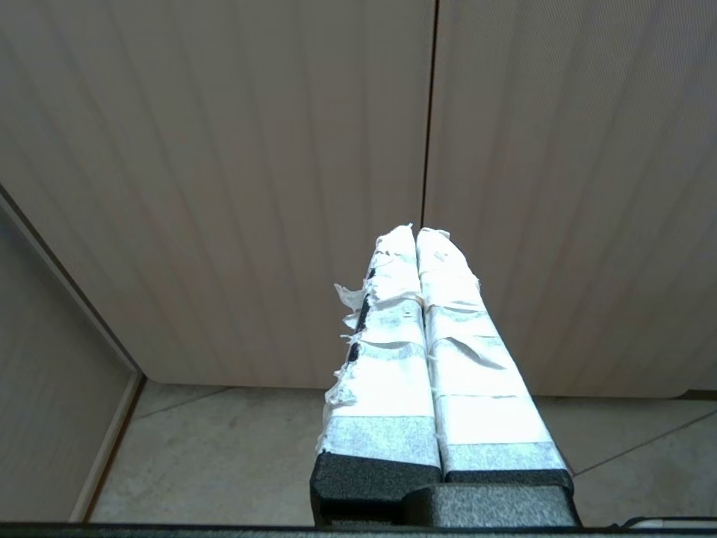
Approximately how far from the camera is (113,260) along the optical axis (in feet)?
2.093

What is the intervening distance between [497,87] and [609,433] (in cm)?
62.6

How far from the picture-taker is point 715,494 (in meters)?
0.711

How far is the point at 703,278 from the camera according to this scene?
1.821 feet

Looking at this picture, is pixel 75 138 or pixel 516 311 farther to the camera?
pixel 516 311

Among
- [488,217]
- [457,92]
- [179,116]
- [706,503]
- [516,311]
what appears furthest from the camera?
[706,503]

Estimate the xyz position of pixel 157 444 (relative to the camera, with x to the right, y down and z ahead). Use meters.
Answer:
(-0.336, 0.295, 0.819)

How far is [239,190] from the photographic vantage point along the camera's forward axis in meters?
0.535

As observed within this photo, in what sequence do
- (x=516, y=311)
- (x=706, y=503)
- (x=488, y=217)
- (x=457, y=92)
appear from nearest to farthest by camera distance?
1. (x=457, y=92)
2. (x=488, y=217)
3. (x=516, y=311)
4. (x=706, y=503)

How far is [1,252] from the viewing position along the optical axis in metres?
0.568

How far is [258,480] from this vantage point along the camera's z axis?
767 mm

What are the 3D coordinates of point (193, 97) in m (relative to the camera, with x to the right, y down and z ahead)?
(-0.154, -0.161, 0.463)

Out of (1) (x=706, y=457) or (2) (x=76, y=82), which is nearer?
(2) (x=76, y=82)

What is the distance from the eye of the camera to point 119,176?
1.771 feet

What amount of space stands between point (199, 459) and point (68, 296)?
33.5 cm

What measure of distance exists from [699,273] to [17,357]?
814mm

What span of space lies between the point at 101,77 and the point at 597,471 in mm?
847

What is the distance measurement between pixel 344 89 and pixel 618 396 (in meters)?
0.655

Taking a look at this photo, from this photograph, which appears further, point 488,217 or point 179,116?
point 488,217

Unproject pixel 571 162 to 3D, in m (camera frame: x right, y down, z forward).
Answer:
(0.209, -0.104, 0.470)

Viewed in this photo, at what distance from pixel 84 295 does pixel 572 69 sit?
660 millimetres

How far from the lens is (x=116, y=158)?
0.522 meters

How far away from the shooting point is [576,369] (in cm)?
71.1
